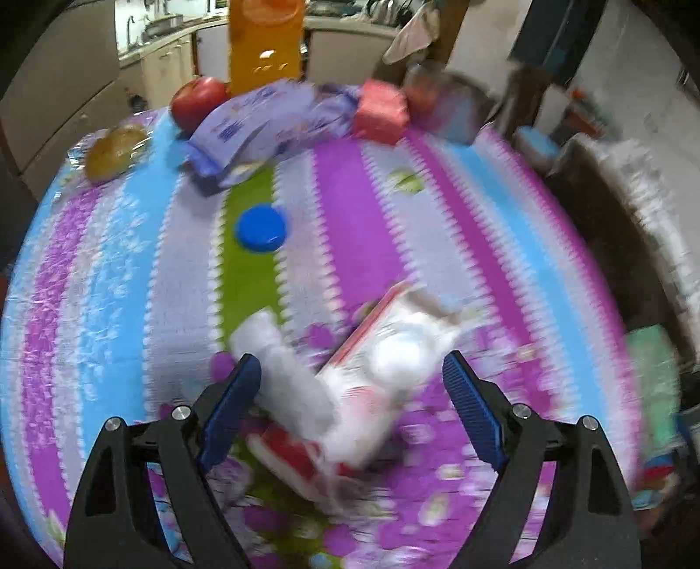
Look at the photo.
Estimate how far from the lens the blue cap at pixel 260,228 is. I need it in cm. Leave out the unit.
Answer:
17.9
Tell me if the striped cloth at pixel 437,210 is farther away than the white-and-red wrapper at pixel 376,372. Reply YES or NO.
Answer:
YES
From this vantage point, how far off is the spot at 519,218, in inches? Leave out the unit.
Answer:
10.4
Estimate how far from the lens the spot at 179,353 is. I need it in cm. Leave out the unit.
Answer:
13.9
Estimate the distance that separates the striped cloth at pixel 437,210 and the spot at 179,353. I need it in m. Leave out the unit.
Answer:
0.240
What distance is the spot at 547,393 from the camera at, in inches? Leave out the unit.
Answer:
6.5
